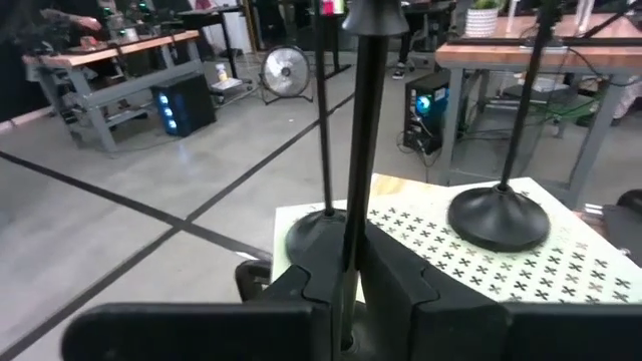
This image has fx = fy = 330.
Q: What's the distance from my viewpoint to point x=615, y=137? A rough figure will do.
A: That's 2.3 m.
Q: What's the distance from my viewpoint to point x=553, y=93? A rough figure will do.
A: That's 2.3 m.
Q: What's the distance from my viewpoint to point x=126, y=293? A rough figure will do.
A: That's 1.5 m.
